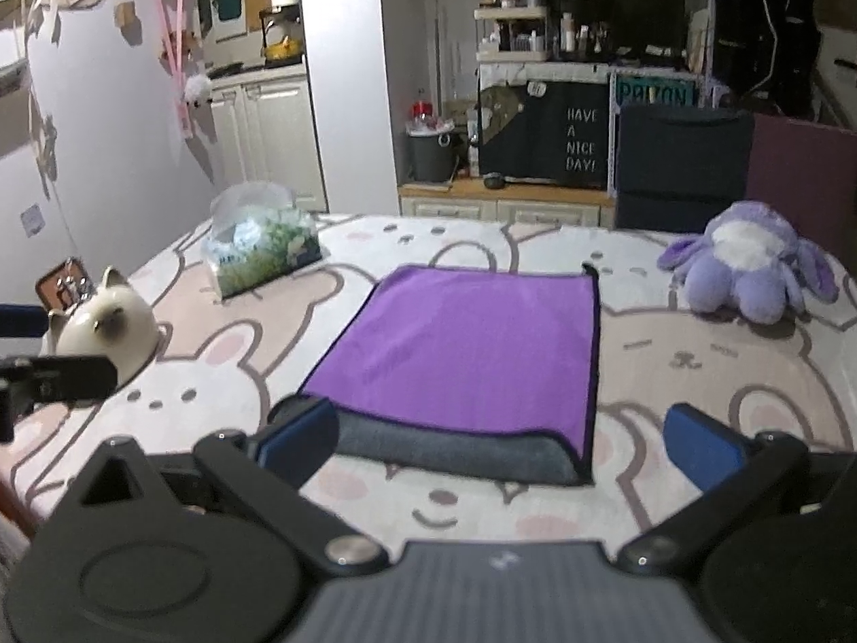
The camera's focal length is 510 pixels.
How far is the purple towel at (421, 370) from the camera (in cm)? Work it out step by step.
Real size ~ 30.2 cm
Opposite edges: (315, 367), (596, 376)
Size in the image = sqrt((596 - 315)**2 + (376 - 367)**2) = 281 px
Distance from the camera = focal length * real size / size in the image = 510 * 30.2 / 281 = 54.8 cm
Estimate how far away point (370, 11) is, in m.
2.031
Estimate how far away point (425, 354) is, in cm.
54.4
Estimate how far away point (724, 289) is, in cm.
56.8
